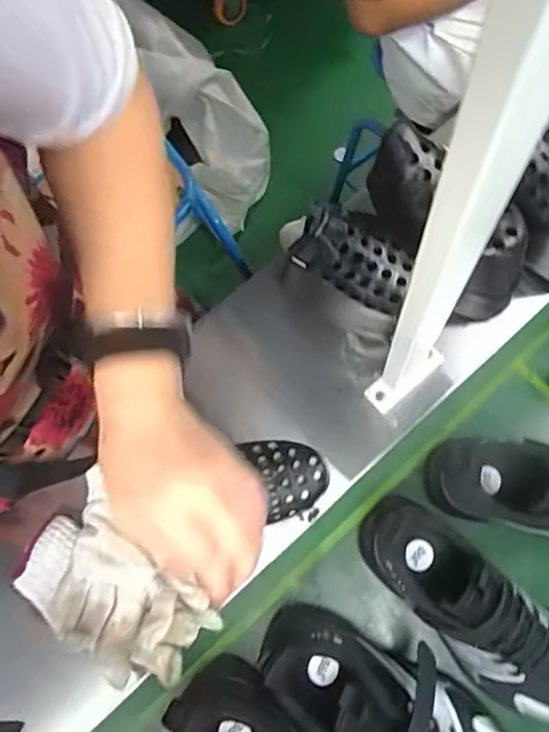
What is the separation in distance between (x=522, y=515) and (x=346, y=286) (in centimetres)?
25.6

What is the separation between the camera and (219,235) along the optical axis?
3.570ft

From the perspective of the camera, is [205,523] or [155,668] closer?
[205,523]

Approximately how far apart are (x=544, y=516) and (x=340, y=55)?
4.875 feet

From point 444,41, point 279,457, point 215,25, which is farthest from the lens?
point 215,25

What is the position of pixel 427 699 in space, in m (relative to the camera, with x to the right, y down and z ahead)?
(0.126, 0.273, 0.448)

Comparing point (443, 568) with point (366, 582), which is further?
point (366, 582)

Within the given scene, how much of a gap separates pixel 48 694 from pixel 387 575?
1.226 ft

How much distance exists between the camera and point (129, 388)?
36.4cm

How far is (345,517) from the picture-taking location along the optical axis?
1.843ft

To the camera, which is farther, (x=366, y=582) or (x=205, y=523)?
(x=366, y=582)

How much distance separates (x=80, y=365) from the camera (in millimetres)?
481

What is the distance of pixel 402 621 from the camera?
0.547 m

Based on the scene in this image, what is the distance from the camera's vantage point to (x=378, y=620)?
0.546 m

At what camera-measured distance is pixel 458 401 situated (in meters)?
0.580

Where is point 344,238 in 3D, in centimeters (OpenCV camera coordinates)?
(5.8, -10.2, 44.4)

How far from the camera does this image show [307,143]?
173.4cm

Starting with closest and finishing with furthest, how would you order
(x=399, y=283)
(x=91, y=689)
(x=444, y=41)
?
(x=399, y=283)
(x=91, y=689)
(x=444, y=41)

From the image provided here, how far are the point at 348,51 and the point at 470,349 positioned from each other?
1049 millimetres

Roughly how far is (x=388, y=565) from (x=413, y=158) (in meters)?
0.352

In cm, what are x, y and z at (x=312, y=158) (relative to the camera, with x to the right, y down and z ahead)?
(12.8, -64.6, 174.7)

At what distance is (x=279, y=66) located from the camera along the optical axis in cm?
165.9

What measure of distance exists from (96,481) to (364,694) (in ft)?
1.005
